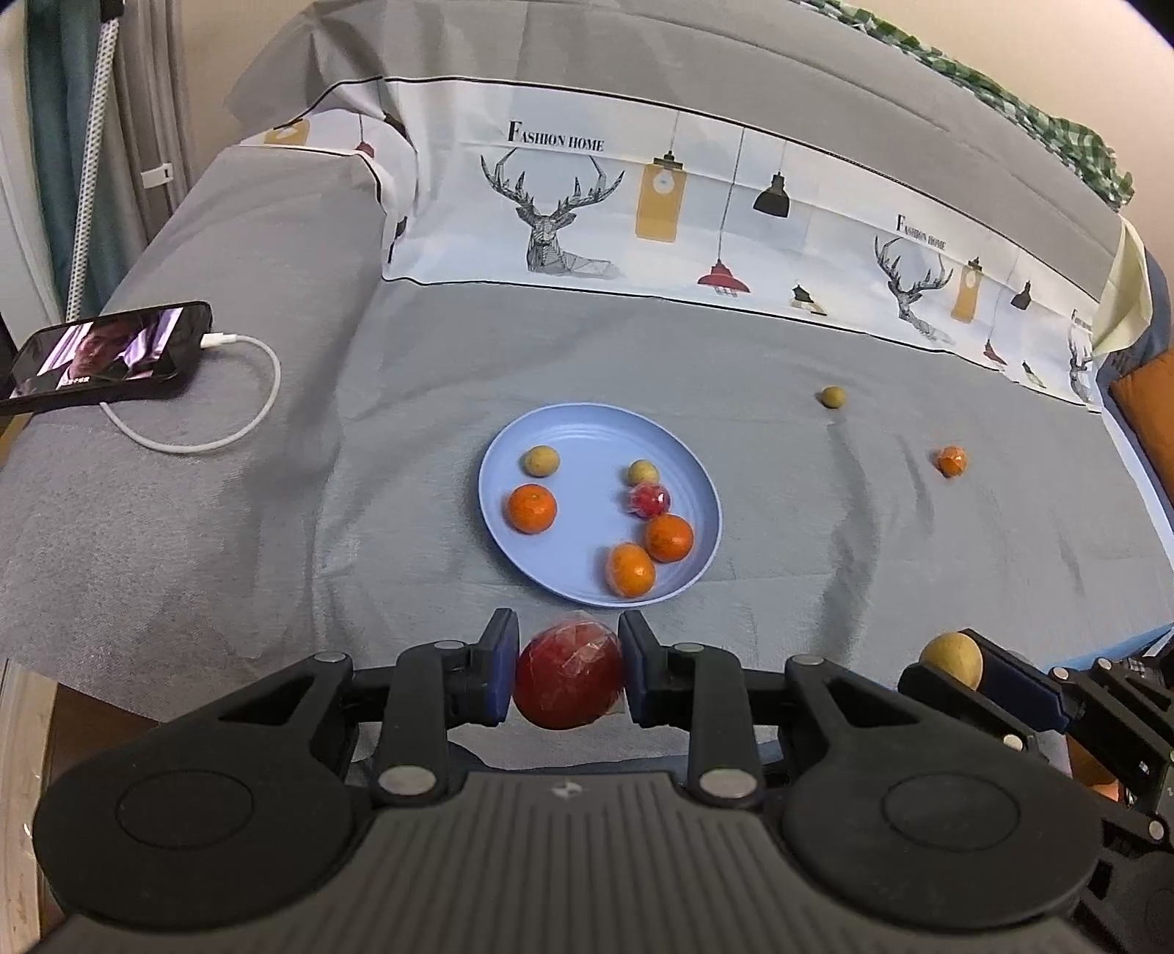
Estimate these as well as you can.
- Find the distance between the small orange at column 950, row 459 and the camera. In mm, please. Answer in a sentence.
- The camera is separated from the small orange at column 950, row 459 by 553 mm.
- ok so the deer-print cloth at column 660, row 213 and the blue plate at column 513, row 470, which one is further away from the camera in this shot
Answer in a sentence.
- Looking at the deer-print cloth at column 660, row 213 and the blue plate at column 513, row 470, the one further back is the deer-print cloth.
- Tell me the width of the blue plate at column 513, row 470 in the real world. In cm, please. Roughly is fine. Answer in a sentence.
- Edge to edge, the blue plate at column 513, row 470 spans 20 cm.
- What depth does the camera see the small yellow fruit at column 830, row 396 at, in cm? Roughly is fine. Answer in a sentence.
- From the viewpoint of this photo, the small yellow fruit at column 830, row 396 is 59 cm away.
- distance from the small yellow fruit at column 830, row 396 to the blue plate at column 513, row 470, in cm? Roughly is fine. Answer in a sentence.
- The estimated distance from the blue plate at column 513, row 470 to the small yellow fruit at column 830, row 396 is 39 cm.
